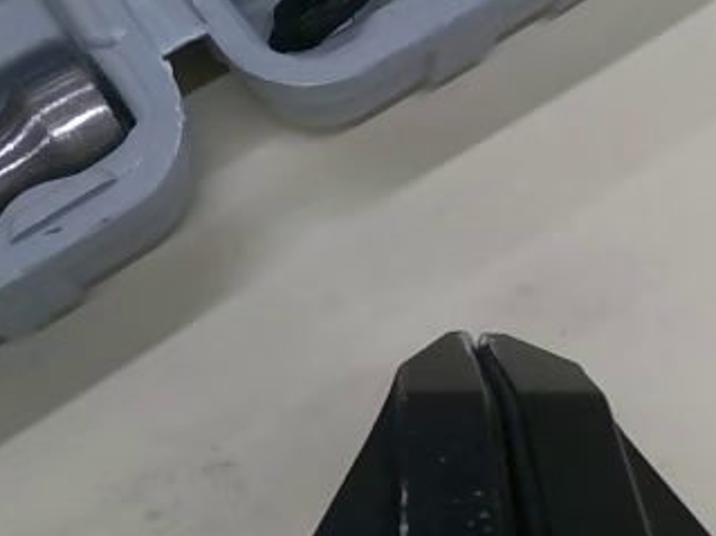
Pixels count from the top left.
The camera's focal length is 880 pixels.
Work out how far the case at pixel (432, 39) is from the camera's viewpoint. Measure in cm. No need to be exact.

13 centimetres

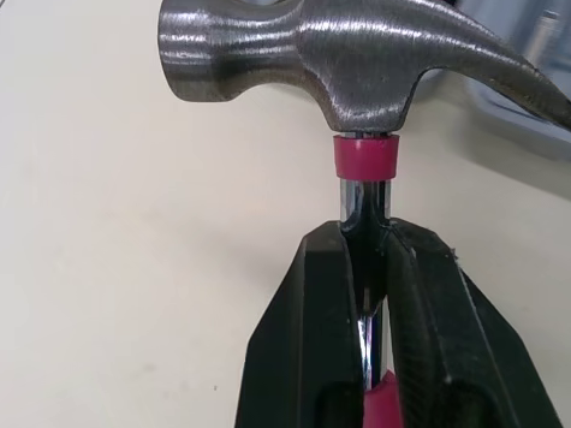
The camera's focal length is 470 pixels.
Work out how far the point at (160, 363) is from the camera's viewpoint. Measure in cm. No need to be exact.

18 centimetres

